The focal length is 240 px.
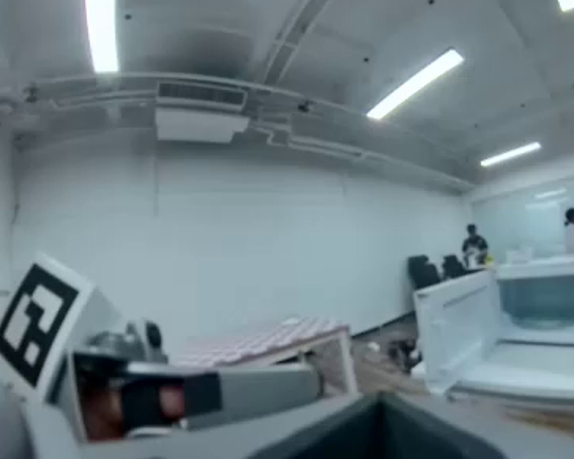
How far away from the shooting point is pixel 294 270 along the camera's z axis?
324.3 cm

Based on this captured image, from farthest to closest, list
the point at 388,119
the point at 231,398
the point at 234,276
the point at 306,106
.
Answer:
the point at 388,119, the point at 234,276, the point at 306,106, the point at 231,398

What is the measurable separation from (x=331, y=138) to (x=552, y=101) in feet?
13.759

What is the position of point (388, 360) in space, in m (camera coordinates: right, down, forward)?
(1.024, 1.414, 2.135)

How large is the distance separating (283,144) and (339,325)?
2619 mm

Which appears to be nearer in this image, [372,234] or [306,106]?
[306,106]

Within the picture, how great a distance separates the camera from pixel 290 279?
3191 millimetres

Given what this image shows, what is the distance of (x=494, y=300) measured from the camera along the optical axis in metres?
0.503

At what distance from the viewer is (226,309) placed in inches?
113.07

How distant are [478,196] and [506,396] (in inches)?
249.07

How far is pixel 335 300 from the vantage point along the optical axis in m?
3.296

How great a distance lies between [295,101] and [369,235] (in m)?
2.299

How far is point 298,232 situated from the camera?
134.01 inches

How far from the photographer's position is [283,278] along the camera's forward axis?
317.2 centimetres

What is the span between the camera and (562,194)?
2780 millimetres

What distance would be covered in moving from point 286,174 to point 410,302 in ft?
9.895

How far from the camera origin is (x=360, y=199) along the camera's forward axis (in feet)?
12.799

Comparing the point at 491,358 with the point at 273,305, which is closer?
the point at 491,358

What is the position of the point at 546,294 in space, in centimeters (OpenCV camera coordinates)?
(89.7, 19.4, 48.2)

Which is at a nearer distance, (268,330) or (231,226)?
(268,330)

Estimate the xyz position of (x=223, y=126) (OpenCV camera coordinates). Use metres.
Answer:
(-0.766, -1.164, 2.852)

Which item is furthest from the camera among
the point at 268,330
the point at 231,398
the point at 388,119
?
the point at 388,119

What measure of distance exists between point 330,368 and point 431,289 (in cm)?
222.1
